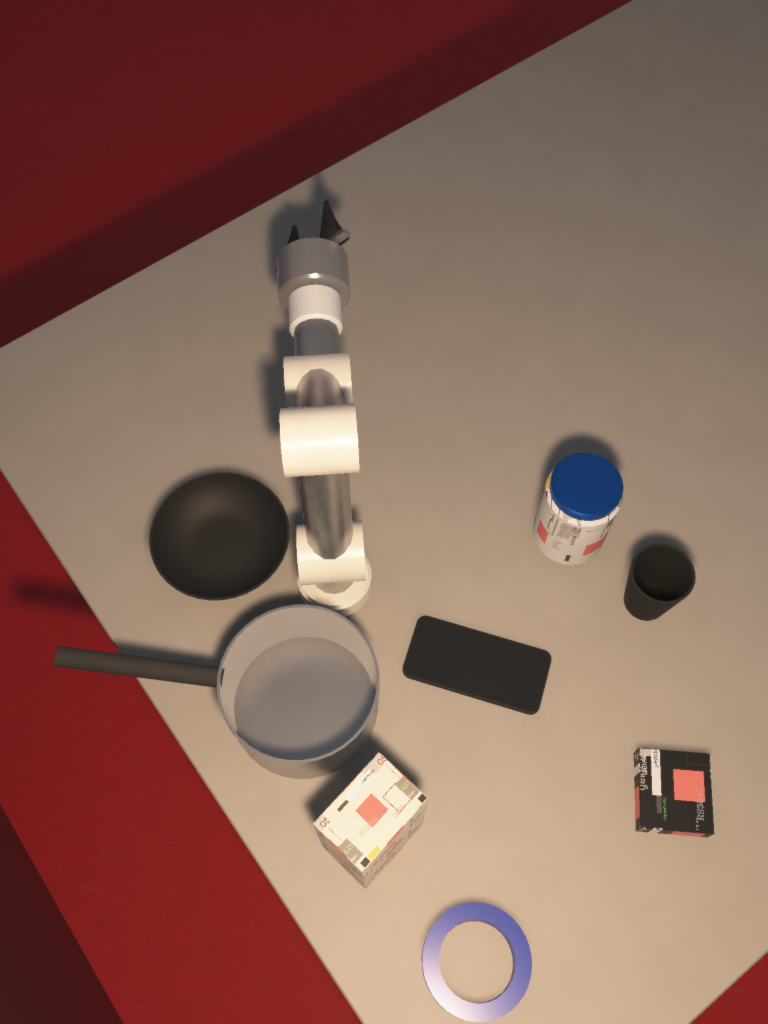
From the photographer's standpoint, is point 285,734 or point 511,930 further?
point 285,734

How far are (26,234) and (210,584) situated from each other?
1560mm

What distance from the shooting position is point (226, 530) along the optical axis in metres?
1.224

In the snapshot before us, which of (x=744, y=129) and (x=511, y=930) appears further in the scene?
(x=744, y=129)

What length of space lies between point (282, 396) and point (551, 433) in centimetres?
35.1

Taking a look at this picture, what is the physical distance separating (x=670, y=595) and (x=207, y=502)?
0.563 meters

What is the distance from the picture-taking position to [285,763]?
1.017 m

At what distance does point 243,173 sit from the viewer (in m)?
2.479

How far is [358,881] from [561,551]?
43.0 cm

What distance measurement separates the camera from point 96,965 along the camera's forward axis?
5.592 ft

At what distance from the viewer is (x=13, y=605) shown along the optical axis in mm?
1987

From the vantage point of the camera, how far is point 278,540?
47.26 inches

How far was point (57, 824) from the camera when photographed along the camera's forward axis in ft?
5.922

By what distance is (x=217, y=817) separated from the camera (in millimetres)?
1810

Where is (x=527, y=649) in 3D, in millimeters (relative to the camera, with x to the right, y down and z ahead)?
(165, 158, 1153)

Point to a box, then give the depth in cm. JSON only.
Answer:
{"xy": [673, 792], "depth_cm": 106.5}

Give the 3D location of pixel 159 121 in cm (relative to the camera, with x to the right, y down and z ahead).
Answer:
(-57.1, -99.3, 255.6)

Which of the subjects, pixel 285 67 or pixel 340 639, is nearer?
pixel 340 639
